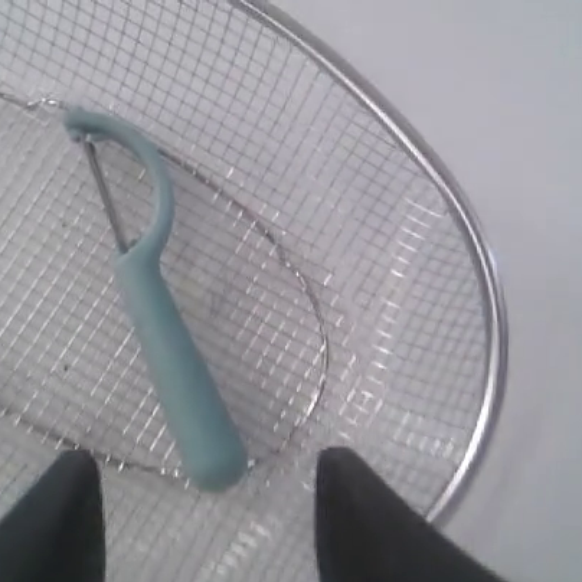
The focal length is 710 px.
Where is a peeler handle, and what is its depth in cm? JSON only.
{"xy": [198, 421], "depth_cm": 25.7}
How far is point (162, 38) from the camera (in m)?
0.28
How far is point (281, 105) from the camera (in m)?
0.27
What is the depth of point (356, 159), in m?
0.26
